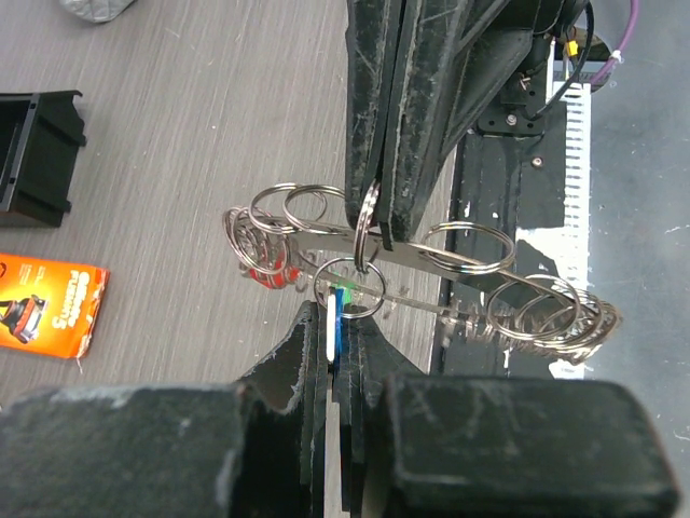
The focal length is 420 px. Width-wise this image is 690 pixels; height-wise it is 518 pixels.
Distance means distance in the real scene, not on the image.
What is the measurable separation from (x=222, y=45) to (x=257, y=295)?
33.5 cm

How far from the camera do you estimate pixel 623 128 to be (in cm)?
44.4

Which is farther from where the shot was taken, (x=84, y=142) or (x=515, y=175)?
(x=84, y=142)

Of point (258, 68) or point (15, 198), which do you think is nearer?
point (15, 198)

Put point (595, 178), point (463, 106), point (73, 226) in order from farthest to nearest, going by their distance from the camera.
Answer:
point (73, 226) > point (595, 178) > point (463, 106)

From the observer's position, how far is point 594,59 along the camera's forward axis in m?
0.47

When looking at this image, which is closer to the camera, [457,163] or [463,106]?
[463,106]

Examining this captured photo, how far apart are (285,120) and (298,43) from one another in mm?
110

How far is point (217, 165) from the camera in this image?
1.636 feet

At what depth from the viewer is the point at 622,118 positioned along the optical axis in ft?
1.47

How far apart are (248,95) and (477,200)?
302 millimetres

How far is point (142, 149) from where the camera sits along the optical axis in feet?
1.70

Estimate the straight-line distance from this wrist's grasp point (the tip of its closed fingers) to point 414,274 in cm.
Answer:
29.5

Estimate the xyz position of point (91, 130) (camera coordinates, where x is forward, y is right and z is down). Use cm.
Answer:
(53.8, -32.7, -16.8)

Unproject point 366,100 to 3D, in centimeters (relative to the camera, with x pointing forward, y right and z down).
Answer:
(8.3, 0.4, -3.1)

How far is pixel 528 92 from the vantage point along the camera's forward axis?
459mm

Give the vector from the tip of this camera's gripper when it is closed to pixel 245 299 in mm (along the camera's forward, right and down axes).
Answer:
(303, -104, 22)

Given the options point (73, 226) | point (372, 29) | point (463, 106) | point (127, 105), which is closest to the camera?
point (372, 29)

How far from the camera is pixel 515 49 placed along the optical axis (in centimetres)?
11.9

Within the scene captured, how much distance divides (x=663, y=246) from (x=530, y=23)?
390 mm

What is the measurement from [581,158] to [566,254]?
10.8 centimetres

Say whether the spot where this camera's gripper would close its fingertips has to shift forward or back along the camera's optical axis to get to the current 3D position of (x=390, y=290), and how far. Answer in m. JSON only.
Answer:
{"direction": "forward", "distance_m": 0.286}

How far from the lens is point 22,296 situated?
1.520 feet

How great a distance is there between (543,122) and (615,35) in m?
0.14

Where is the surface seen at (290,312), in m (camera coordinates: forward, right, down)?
(0.442, -0.058, 0.053)

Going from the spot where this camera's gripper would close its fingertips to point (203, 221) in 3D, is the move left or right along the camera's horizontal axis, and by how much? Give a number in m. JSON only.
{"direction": "left", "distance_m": 0.159}

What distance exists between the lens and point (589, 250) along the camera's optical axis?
0.42 m
